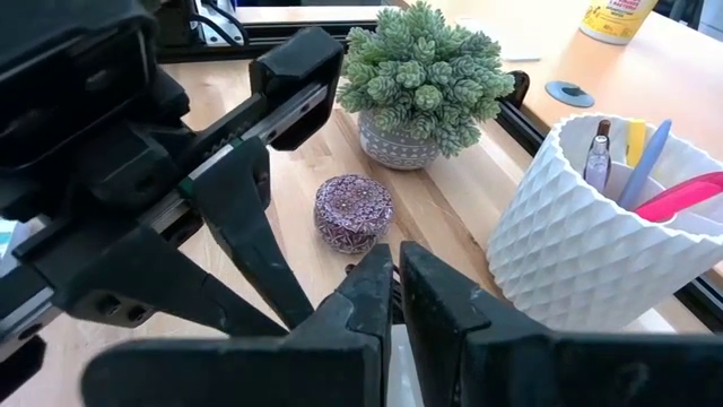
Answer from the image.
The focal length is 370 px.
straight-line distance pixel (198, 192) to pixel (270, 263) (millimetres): 32
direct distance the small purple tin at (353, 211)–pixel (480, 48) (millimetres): 169
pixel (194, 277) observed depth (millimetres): 110
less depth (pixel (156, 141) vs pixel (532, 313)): pixel (156, 141)
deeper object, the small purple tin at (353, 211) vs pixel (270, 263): small purple tin at (353, 211)
